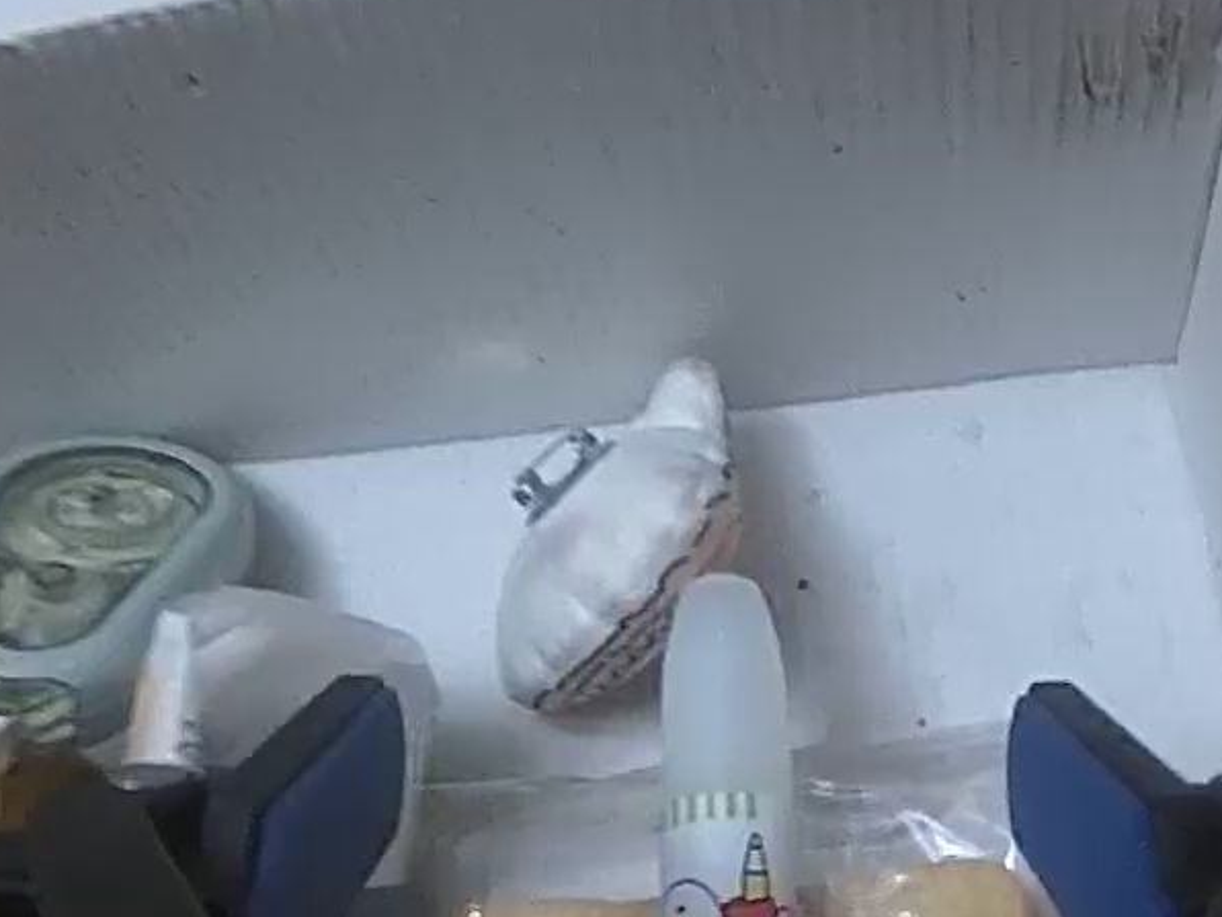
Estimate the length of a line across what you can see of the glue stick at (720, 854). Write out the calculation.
Real size ≈ 1.8 cm
Edge pixels: (658, 859), (799, 849)
Apparent size = √((799 − 658)² + (859 − 849)²) = 141 px
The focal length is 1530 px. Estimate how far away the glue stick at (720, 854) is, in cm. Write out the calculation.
Distance = focal length × real size / apparent size = 1530 × 1.8 / 141 = 19.5 cm
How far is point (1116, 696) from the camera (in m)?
0.235
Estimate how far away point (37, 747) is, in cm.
18.6
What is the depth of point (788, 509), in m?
0.260
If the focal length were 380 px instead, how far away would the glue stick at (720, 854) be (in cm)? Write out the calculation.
Distance = focal length × real size / apparent size = 380 × 1.8 / 141 = 4.9 cm
